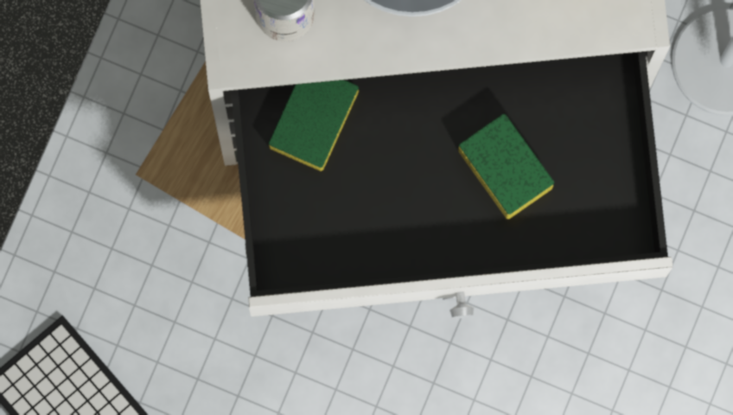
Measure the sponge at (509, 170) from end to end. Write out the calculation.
Actual size ≈ 10.1 cm
Opposite edges: (480, 130), (532, 202)
Size in the image = √((532 − 480)² + (202 − 130)²) = 89 px
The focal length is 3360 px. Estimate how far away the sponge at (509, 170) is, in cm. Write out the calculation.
Depth = focal length × actual size ÷ size in the image = 3360 × 10.1 ÷ 89 = 381.3 cm
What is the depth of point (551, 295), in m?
4.20
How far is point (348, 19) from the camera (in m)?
3.74
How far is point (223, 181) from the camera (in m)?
4.22
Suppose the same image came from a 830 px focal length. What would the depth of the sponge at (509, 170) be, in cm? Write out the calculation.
Depth = focal length × actual size ÷ size in the image = 830 × 10.1 ÷ 89 = 94.2 cm
